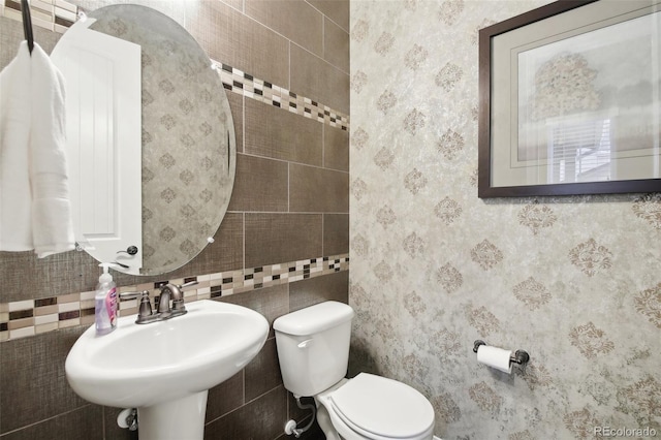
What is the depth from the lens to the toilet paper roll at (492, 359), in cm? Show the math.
Edge pixels: (476, 355), (512, 363)
True size across the view ≈ 15.2 cm
Size in the image = √((512 − 476)² + (363 − 355)²) = 37 px
Focal length ≈ 300 px
Distance from the camera = focal length × true size ÷ size in the image = 300 × 15.2 ÷ 37 = 123.2 cm
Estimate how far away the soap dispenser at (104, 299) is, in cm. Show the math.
Edge pixels: (105, 264), (106, 334)
True size across the view ≈ 20.0 cm
Size in the image = √((106 − 105)² + (334 − 264)²) = 70 px
Distance from the camera = focal length × true size ÷ size in the image = 300 × 20.0 ÷ 70 = 85.7 cm
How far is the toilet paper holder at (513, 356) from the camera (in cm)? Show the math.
Edge pixels: (472, 349), (528, 362)
True size across the view ≈ 23.2 cm
Size in the image = √((528 − 472)² + (362 − 349)²) = 57 px
Distance from the camera = focal length × true size ÷ size in the image = 300 × 23.2 ÷ 57 = 122.1 cm
